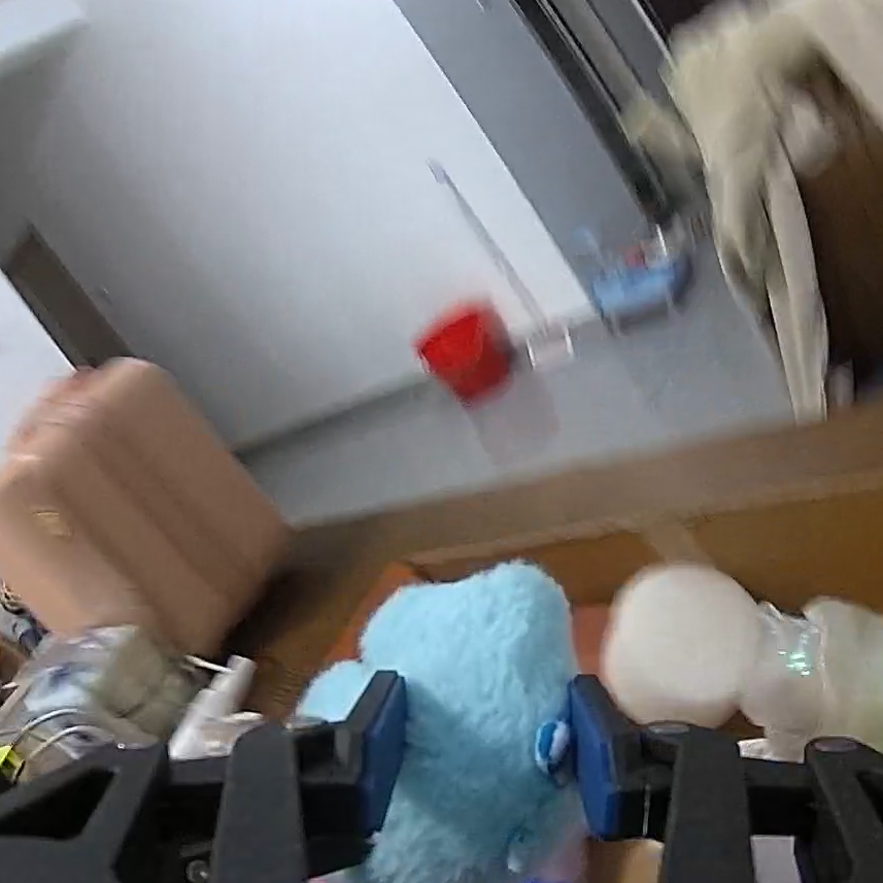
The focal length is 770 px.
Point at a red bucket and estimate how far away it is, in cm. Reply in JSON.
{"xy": [463, 348], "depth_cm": 287.2}
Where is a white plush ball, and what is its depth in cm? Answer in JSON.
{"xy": [686, 633], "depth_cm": 26.9}
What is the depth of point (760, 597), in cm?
28.8
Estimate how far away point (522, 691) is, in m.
0.143
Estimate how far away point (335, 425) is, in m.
3.792
